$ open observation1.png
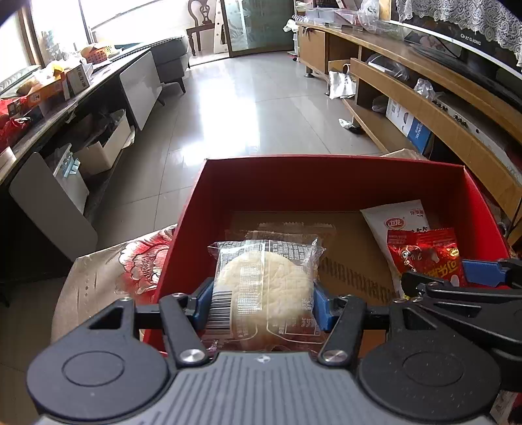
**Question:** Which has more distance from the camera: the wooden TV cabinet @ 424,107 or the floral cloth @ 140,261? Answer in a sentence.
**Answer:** My answer is the wooden TV cabinet.

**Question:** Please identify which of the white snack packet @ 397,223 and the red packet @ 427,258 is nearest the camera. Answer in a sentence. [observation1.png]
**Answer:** The red packet is nearer.

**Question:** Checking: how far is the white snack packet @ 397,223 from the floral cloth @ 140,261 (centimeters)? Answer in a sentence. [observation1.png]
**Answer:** It comes to 26.7 centimeters.

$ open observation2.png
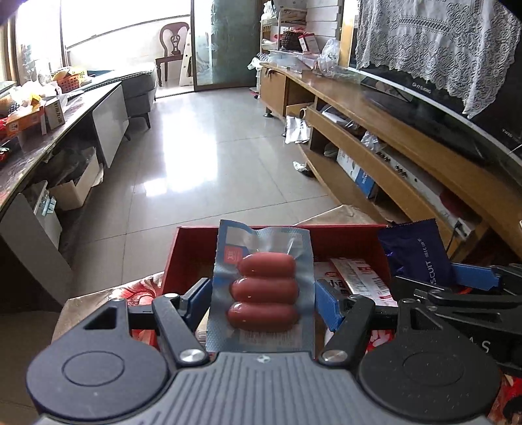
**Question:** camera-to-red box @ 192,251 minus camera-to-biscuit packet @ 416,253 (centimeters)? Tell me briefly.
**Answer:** 14.8 centimeters, approximately.

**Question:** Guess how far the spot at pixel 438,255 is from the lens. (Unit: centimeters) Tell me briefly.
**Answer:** Around 15.7 centimeters.

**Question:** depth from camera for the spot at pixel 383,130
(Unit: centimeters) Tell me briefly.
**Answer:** Maybe 45.8 centimeters.

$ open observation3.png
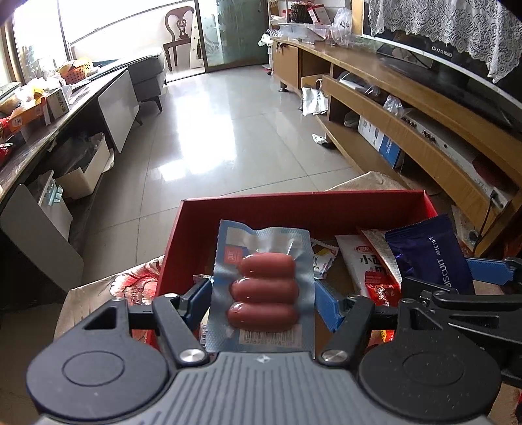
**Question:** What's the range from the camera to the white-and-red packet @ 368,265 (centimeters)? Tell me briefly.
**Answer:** Roughly 22.7 centimeters from the viewpoint.

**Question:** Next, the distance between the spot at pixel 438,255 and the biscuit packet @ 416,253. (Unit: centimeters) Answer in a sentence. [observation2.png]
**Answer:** I get 2.8 centimeters.

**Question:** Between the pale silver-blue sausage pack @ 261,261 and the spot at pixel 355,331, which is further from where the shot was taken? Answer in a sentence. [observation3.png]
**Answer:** The pale silver-blue sausage pack @ 261,261 is further.

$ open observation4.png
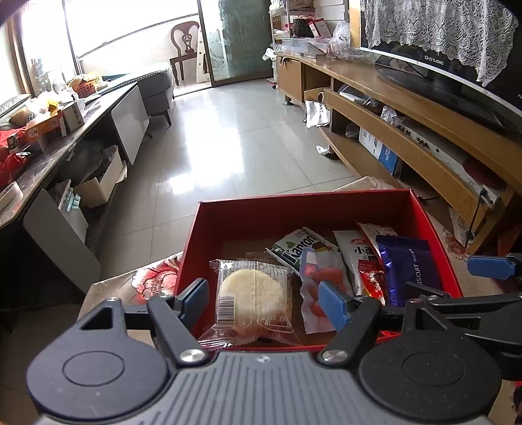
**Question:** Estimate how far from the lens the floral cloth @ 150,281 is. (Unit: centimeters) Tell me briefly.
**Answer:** About 29.6 centimeters from the camera.

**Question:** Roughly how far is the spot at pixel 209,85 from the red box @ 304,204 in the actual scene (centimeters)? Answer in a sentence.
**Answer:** It comes to 254.4 centimeters.

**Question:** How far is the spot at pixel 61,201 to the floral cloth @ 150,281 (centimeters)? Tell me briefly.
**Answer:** About 39.4 centimeters, straight-line.

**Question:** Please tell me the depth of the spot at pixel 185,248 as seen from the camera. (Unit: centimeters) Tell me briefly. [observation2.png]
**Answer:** Roughly 29.0 centimeters.

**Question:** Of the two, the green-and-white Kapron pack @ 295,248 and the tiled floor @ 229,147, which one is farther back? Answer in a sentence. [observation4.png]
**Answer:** The tiled floor is the more distant one.

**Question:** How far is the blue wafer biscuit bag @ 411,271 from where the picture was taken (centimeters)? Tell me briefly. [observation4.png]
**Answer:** Close to 20.1 centimeters.

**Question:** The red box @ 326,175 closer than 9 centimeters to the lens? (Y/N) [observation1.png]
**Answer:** N.

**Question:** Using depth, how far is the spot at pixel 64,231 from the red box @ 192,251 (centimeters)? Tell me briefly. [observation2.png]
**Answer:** About 55.1 centimeters, straight-line.

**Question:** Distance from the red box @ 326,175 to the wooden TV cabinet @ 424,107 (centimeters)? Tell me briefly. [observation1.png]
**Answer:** approx 39.2 centimeters

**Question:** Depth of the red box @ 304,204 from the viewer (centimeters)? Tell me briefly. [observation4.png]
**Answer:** Maybe 28.9 centimeters.

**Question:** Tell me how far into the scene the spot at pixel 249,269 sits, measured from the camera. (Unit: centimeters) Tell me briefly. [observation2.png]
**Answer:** Estimated at 14.6 centimeters.

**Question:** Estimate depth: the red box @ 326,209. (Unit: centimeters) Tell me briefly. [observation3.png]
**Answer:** Looks like 25.1 centimeters.

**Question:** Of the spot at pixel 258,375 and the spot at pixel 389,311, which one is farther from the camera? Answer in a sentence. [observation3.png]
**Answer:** That's the spot at pixel 389,311.

